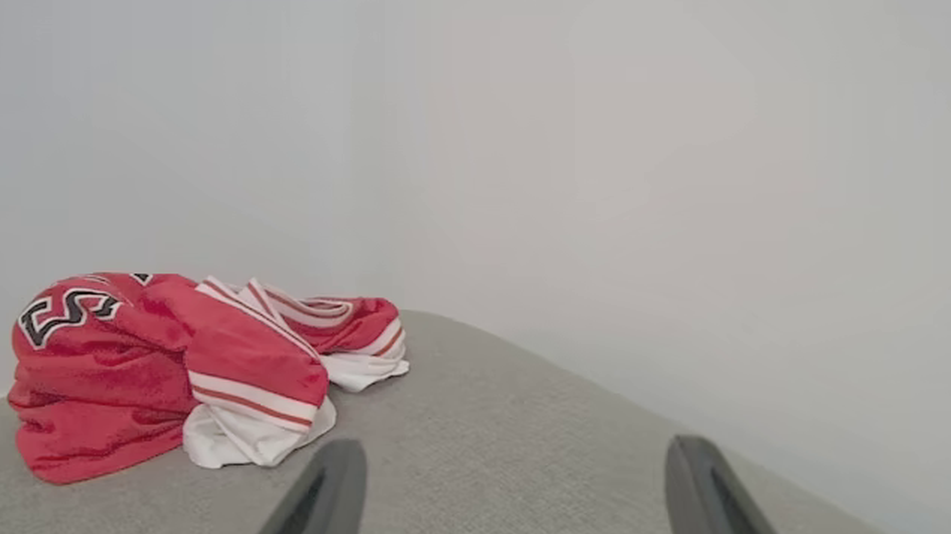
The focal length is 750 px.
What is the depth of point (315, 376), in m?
0.440
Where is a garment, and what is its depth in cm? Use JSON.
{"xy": [171, 361], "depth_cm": 43.4}
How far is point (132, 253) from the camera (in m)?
0.860
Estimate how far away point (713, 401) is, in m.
0.631
